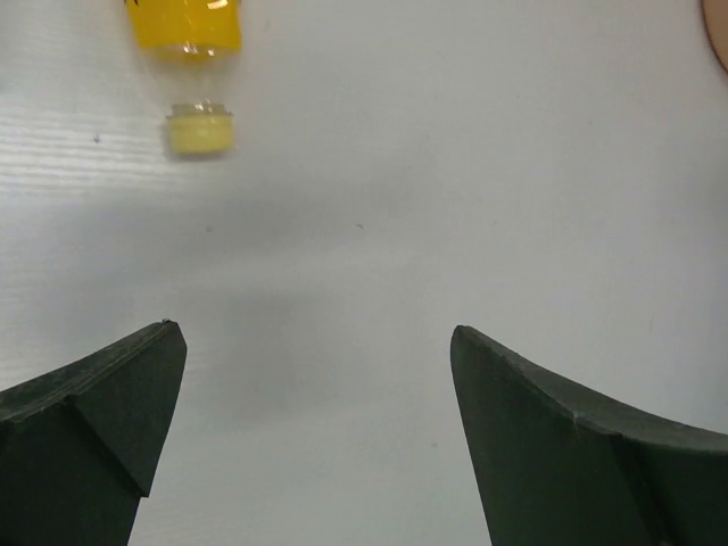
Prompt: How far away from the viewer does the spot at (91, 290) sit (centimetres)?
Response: approximately 24.0 centimeters

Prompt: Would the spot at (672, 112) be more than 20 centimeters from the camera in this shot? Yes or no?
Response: yes

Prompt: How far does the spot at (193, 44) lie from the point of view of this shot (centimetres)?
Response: approximately 20.8 centimeters

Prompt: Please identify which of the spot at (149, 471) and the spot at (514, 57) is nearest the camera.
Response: the spot at (149, 471)

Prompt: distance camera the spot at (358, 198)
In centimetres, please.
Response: approximately 30.4 centimeters

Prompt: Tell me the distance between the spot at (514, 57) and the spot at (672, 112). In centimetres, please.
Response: approximately 17.7 centimeters

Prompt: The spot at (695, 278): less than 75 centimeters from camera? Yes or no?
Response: yes

